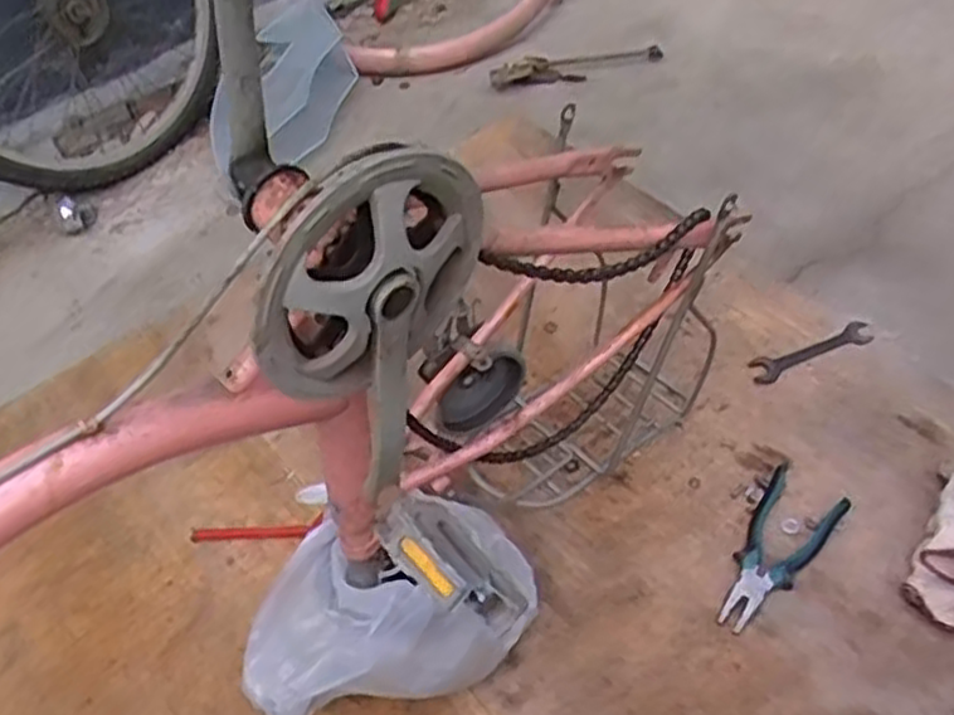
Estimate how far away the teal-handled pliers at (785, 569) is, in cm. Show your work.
Opposite edges: (717, 620), (849, 500)
Real size across the view ≈ 18.9 cm
Size in the image = √((849 − 717)² + (620 − 500)²) = 178 px
Focal length ≈ 870 px
Depth = focal length × real size ÷ size in the image = 870 × 18.9 ÷ 178 = 92.4 cm
